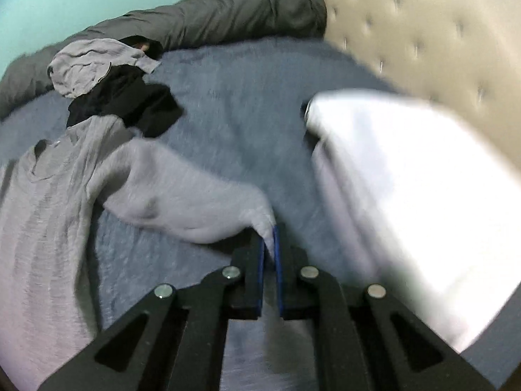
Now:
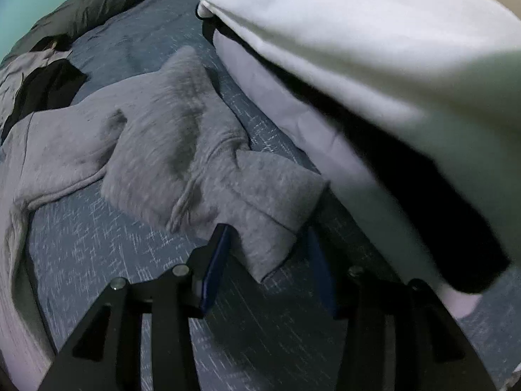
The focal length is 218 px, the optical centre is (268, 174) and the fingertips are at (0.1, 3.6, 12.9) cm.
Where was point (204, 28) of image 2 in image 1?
[305, 134]
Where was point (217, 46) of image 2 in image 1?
[315, 160]
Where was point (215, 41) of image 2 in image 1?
[314, 155]
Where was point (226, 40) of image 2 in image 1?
[325, 167]
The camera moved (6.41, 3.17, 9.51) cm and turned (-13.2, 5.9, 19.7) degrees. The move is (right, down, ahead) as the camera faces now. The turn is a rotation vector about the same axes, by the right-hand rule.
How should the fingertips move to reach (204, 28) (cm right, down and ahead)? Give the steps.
Match in image 1: (305, 134)
Lens distortion: too large to triangulate
Depth ~ 21.3 cm
Right of the camera ~ -7.8 cm
Down from the camera ~ -17.7 cm
Offset = (right, down, depth) - fingertips = (-7.8, -17.7, 21.3) - (0.1, 3.6, 12.9) = (-7.9, -21.3, 8.4) cm
Would the fingertips close on that exact spot? no
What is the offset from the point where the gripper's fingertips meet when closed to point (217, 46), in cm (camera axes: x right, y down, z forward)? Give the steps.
Match in image 1: (315, 160)
Lens distortion: too large to triangulate
Depth ~ 18.5 cm
Right of the camera ~ -5.0 cm
Down from the camera ~ -12.7 cm
Offset = (right, down, depth) - fingertips = (-5.0, -12.7, 18.5) - (0.1, 3.6, 12.9) = (-5.1, -16.3, 5.6) cm
Would the fingertips close on that exact spot? no
